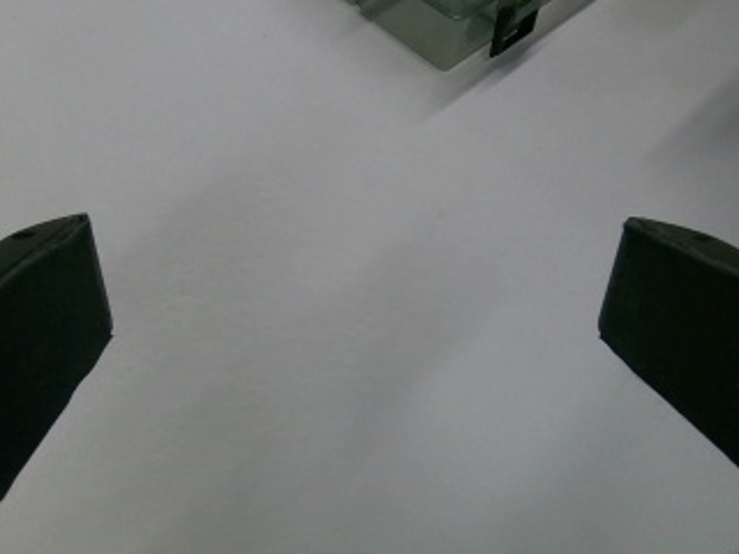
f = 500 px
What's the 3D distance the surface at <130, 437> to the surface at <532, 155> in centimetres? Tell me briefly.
~19.9 cm

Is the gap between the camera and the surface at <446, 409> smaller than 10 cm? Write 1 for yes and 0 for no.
0

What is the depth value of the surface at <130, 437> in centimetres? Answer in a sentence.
The depth is 16.5 cm.

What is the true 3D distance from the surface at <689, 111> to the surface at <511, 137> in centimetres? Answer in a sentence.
It's about 8.6 cm.

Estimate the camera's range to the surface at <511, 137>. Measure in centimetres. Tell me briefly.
Looks like 23.2 cm.

